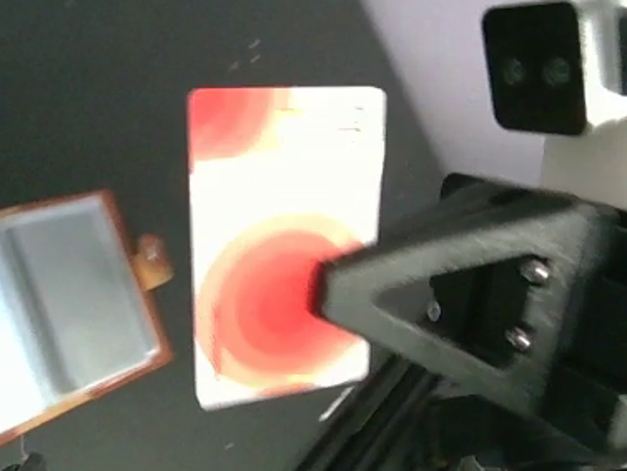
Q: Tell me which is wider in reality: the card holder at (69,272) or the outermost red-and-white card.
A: the card holder
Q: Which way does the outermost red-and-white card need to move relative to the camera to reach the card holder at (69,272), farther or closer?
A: farther
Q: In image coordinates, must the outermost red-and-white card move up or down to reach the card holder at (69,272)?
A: down
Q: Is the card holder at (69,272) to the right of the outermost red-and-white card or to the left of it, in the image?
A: left
